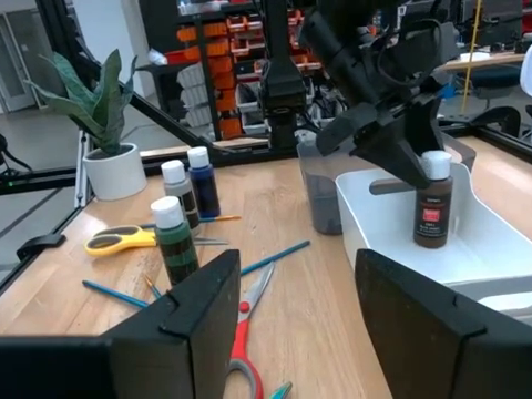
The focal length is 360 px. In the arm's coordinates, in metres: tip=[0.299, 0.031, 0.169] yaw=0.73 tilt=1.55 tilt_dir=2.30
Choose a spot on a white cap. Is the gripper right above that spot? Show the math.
White cap: at (165, 206)
Where the gripper would land: below the image
Gap right in the image ≈ -0.107 m
Gap up in the image ≈ 0.213 m
Image right, in the arm's axes = (cos(yaw), sin(yaw)) = (cos(0.73), sin(0.73)) = (0.745, 0.667)
Image up, in the arm's axes = (-sin(yaw), cos(yaw)) = (-0.667, 0.745)
Move = gap right × image right + gap up × image up = -0.107 × (0.745, 0.667) + 0.213 × (-0.667, 0.745) = (-0.222, 0.087) m
New position = tip + move = (0.299, 0.031) + (-0.222, 0.087) = (0.077, 0.118) m
Distance to move = √((-0.222)² + 0.087²) = 0.238 m
Lined up (within 0.02 m)? 0.238 ≥ 0.02, so no
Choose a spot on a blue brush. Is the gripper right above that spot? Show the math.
Blue brush: at (303, 244)
Where the gripper would land: below the image
Gap right in the image ≈ 0.019 m
Gap up in the image ≈ 0.276 m
Image right, in the arm's axes = (cos(yaw), sin(yaw)) = (cos(0.73), sin(0.73)) = (0.745, 0.667)
Image up, in the arm's axes = (-sin(yaw), cos(yaw)) = (-0.667, 0.745)
Move = gap right × image right + gap up × image up = 0.019 × (0.745, 0.667) + 0.276 × (-0.667, 0.745) = (-0.170, 0.218) m
New position = tip + move = (0.299, 0.031) + (-0.170, 0.218) = (0.129, 0.249) m
Distance to move = √((-0.170)² + 0.218²) = 0.276 m
Lined up (within 0.02 m)? 0.276 ≥ 0.02, so no
